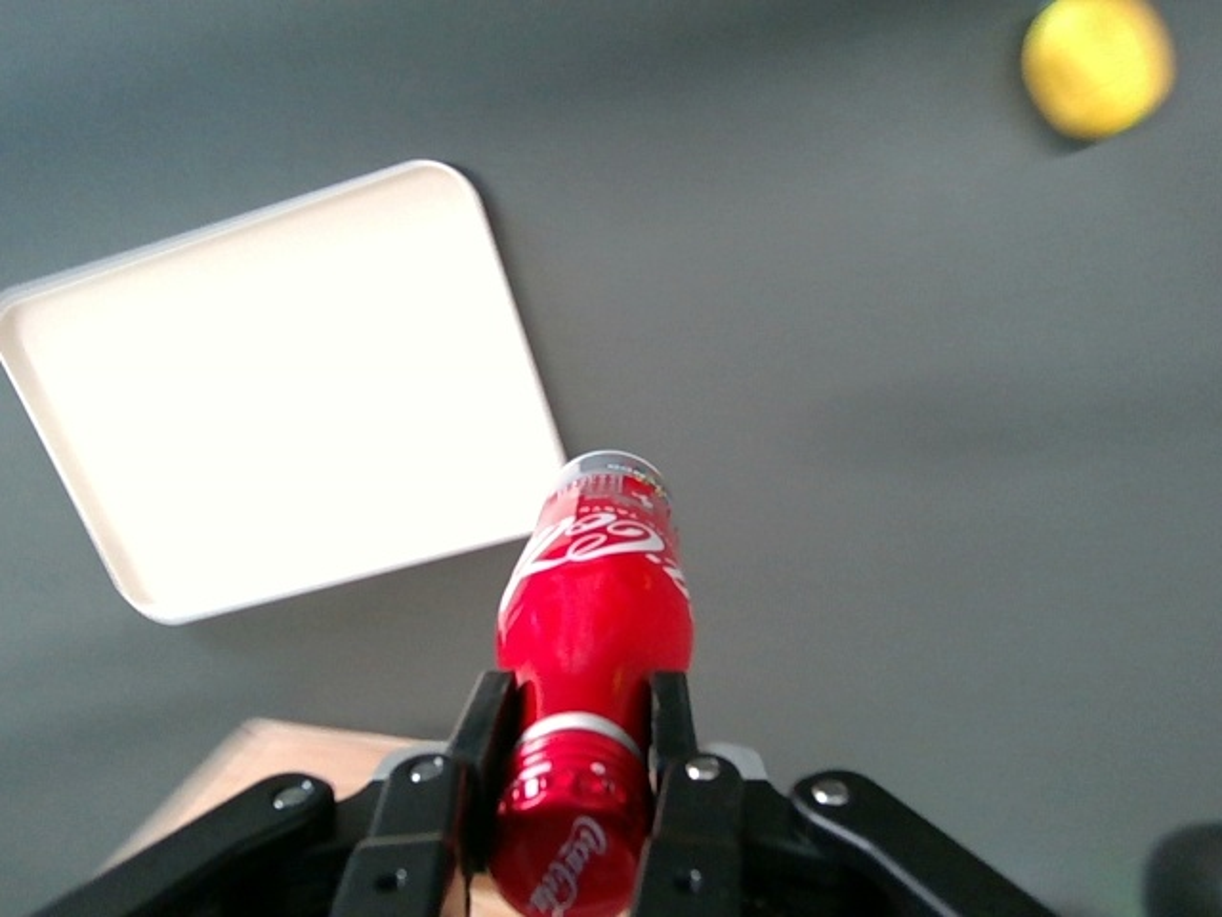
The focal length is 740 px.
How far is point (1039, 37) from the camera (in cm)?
43.2
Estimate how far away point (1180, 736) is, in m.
0.57
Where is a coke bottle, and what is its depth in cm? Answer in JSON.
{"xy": [596, 621], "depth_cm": 14.9}
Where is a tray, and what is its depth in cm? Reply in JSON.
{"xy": [270, 392], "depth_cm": 52.9}
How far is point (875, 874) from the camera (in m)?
0.09
